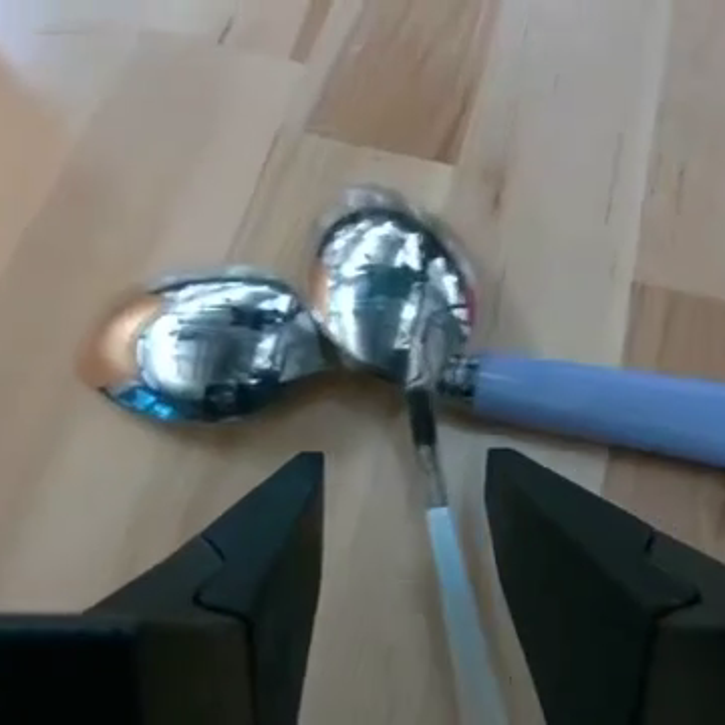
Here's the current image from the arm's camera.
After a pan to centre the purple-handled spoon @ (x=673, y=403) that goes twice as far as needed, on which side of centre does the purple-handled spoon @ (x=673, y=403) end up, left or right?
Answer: left
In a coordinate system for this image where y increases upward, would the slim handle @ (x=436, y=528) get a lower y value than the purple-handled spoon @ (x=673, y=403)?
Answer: yes
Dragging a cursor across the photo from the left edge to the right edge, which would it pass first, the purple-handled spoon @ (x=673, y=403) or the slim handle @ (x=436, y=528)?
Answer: the slim handle
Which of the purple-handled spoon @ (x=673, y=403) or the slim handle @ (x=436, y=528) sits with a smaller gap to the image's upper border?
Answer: the purple-handled spoon
